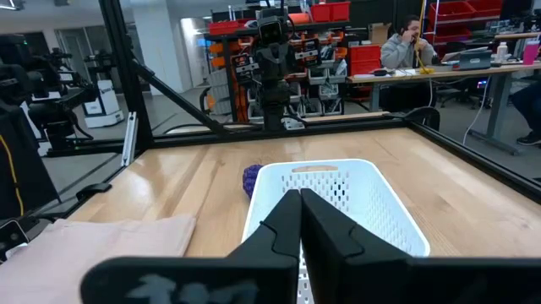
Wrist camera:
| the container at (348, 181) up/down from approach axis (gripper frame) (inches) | down 4 |
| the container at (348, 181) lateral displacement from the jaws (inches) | right 4 |
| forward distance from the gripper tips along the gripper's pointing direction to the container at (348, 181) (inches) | 9 |
